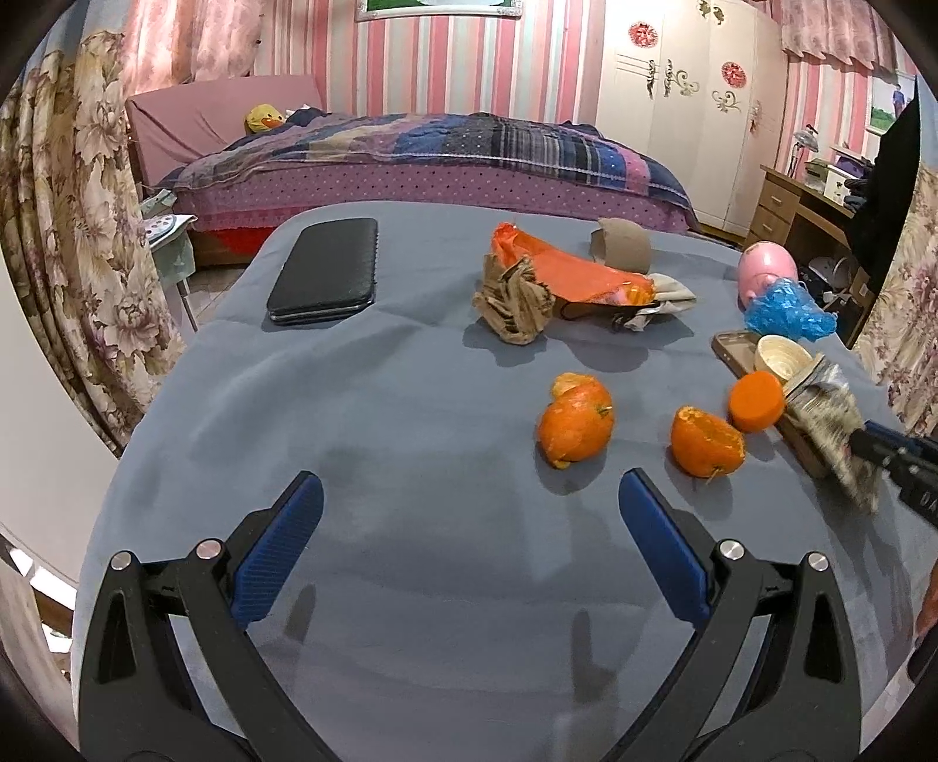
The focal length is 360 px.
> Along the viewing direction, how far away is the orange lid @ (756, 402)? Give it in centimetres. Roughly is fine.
17 cm
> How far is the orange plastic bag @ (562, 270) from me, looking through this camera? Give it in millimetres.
263 mm
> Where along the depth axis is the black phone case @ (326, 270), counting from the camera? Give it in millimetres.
260 mm
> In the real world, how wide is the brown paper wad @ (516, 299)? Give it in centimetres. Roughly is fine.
5 cm
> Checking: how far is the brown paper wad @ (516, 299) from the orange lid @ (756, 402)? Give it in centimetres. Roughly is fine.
17 cm
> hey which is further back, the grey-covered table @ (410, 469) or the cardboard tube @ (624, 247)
the cardboard tube
